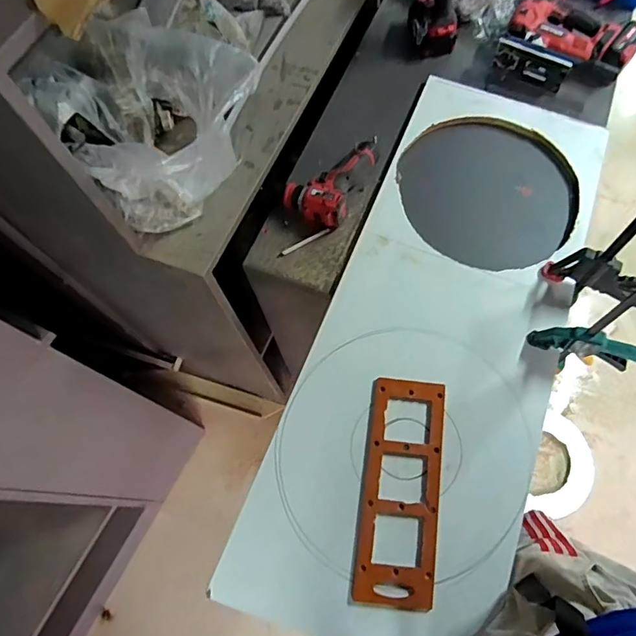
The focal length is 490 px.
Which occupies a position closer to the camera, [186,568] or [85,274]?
[85,274]

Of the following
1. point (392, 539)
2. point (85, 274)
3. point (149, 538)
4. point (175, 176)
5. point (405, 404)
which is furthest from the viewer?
point (149, 538)

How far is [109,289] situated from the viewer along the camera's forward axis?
1086 mm

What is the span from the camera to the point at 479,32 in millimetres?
1050

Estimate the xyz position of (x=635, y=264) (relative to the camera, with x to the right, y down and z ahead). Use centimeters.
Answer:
(113.1, -19.1, 160.0)

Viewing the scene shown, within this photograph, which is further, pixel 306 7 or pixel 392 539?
pixel 306 7

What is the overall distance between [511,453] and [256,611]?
0.419 metres

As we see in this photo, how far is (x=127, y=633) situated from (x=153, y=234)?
3.637ft

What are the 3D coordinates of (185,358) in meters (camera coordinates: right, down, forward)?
(-0.358, 0.116, 1.441)

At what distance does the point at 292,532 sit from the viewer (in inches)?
27.36

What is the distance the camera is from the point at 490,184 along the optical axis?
3.067 feet

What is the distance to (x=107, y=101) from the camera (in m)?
0.811

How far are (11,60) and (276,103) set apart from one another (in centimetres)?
46.5

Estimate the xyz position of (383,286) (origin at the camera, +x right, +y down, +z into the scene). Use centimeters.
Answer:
(11.7, -5.3, 83.5)

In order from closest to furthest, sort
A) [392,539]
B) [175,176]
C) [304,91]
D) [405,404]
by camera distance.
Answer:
[175,176] < [392,539] < [405,404] < [304,91]

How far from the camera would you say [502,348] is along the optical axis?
2.505 feet

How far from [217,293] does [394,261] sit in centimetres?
30.4

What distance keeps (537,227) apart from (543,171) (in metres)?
0.115

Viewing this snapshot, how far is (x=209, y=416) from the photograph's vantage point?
1.507 meters

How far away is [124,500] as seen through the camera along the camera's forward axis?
124.6cm

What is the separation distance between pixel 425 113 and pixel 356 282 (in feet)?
1.317

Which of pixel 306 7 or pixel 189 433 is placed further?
pixel 189 433

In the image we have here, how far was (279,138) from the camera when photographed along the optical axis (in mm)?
872
